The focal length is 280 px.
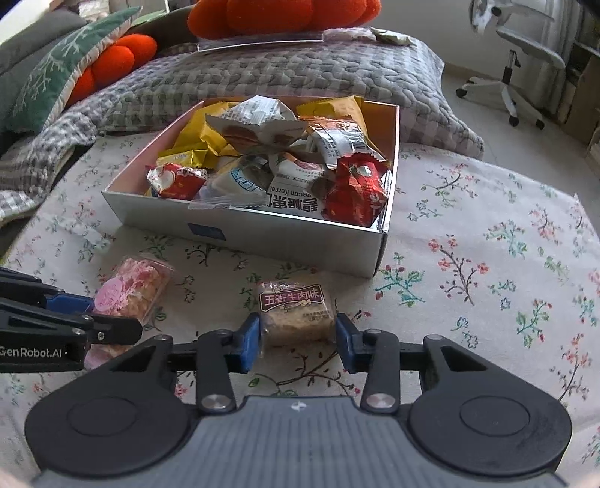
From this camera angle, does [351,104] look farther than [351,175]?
Yes

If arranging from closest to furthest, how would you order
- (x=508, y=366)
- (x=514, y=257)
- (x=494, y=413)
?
1. (x=494, y=413)
2. (x=508, y=366)
3. (x=514, y=257)

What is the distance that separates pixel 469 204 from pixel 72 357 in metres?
0.316

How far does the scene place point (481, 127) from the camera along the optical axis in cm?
99.6

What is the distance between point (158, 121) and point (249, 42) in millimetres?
210

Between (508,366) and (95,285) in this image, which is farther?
(95,285)

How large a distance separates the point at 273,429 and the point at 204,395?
0.020 metres

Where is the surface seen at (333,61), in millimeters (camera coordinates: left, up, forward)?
(-49, 258, 305)

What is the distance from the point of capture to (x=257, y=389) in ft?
0.486

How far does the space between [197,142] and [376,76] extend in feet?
0.743

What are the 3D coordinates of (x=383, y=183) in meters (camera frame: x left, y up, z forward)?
(-0.058, 0.048, 0.175)

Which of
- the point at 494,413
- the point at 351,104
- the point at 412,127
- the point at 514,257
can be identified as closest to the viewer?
the point at 494,413

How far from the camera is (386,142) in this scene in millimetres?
276

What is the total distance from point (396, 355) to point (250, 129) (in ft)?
0.573

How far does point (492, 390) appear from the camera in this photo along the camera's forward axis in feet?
0.167

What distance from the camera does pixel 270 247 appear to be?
0.194m

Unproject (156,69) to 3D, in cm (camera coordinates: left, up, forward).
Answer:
(33.2, 44.2, 49.2)

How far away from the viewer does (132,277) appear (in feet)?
0.561

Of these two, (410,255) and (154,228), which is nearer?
(410,255)

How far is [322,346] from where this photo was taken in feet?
0.533

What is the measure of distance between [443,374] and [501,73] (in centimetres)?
238.4

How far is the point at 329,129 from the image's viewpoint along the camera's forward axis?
0.201 m

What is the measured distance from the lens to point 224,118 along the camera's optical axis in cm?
18.2
